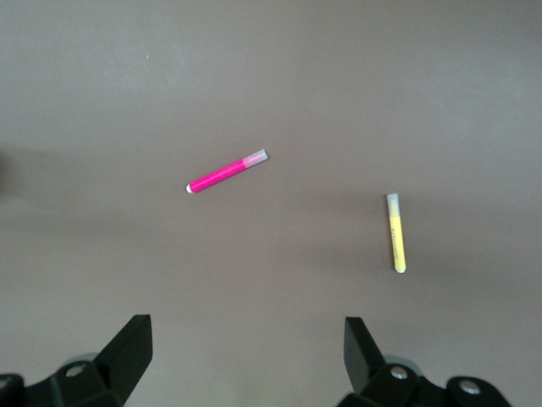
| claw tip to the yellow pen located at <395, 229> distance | 409 millimetres |
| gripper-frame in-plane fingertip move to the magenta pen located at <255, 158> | left by 13 millimetres, up by 90 millimetres |
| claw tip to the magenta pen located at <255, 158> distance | 353 millimetres |
